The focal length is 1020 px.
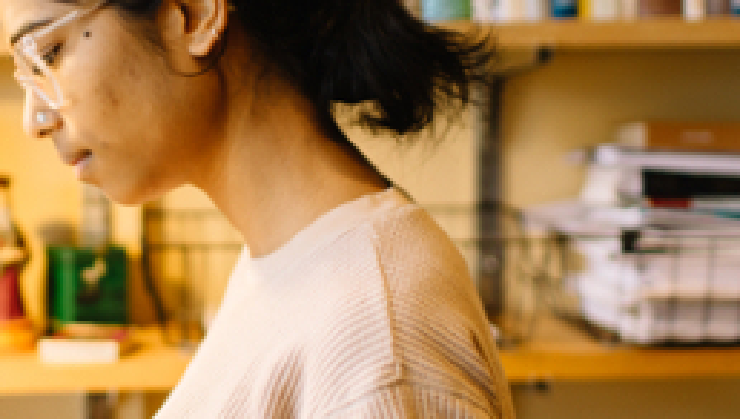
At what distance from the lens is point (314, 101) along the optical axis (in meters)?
0.82

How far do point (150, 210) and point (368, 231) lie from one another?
32.4 inches

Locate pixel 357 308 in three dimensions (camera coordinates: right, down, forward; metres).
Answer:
(-0.01, 0.07, 0.68)

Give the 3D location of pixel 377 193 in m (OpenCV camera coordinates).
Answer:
(0.00, -0.01, 0.79)

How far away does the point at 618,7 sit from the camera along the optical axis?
134 cm

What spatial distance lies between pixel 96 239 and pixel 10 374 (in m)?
0.26

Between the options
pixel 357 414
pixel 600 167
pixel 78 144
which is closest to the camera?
pixel 357 414

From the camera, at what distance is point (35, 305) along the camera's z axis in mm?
1476

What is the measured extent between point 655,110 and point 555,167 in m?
0.18

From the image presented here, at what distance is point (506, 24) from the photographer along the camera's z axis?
1279mm

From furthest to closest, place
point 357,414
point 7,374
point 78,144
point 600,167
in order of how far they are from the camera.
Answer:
point 600,167
point 7,374
point 78,144
point 357,414

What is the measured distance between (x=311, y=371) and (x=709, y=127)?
924 mm

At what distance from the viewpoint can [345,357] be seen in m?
0.66

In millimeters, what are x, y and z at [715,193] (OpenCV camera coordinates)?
(454, -23, 1460)

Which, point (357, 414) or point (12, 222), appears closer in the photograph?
point (357, 414)

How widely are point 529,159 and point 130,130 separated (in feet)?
3.18

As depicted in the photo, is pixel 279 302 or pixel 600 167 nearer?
pixel 279 302

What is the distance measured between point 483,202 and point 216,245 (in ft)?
1.36

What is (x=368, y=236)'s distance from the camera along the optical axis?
0.74 m

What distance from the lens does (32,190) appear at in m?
1.47

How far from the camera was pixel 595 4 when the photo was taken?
4.36 ft

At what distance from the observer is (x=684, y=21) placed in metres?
1.33

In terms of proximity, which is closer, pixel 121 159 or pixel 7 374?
pixel 121 159
